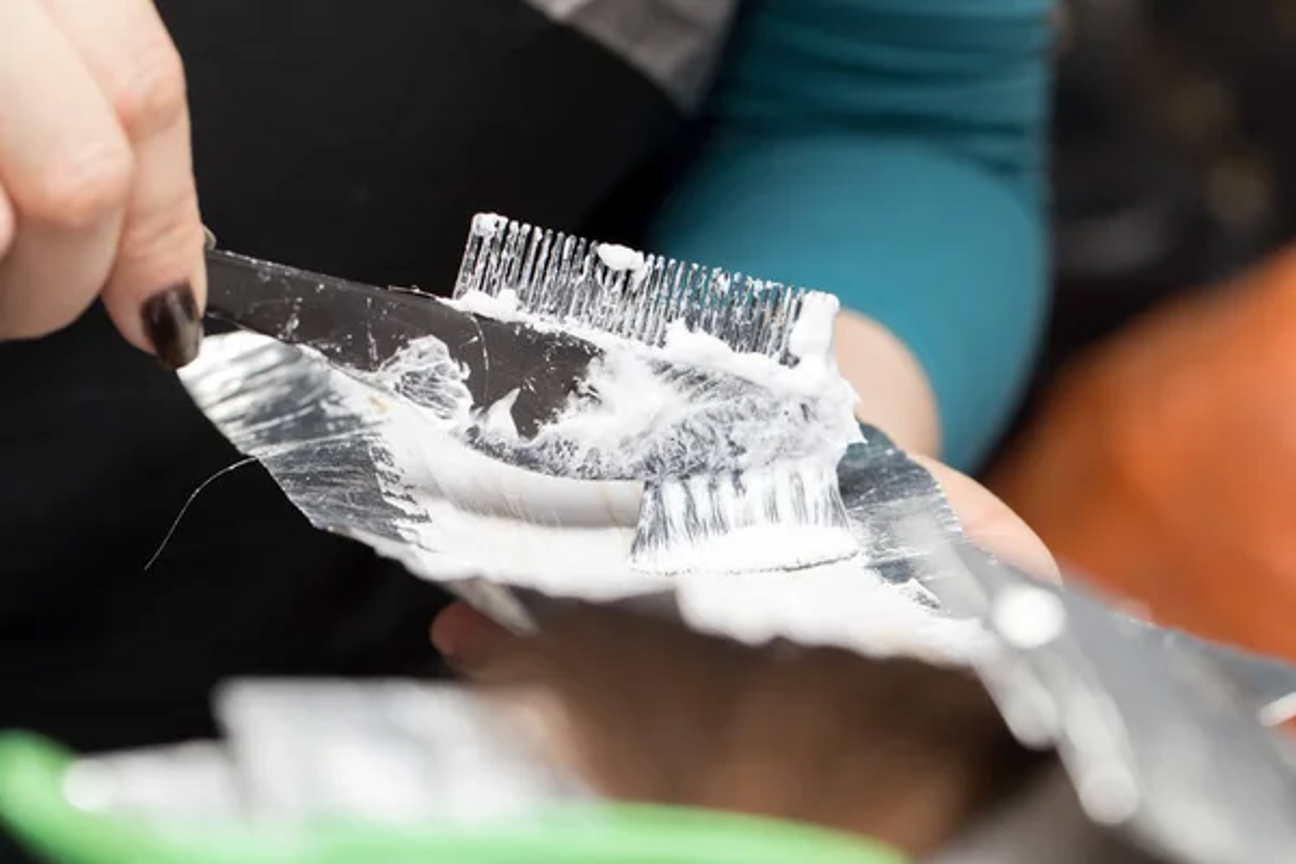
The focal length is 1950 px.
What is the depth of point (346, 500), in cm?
31.0
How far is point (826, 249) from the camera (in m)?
0.404
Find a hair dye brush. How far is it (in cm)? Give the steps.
Pixel: (597, 385)
Endpoints: (208, 262), (837, 456)
Size in pixels = sqrt((837 - 208)**2 + (456 - 262)**2) = 658 px
Actual size ~ 10.0 cm
Depth = focal length * actual size / size in pixels = 1950 * 10.0 / 658 = 29.6 cm
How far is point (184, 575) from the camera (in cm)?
38.5
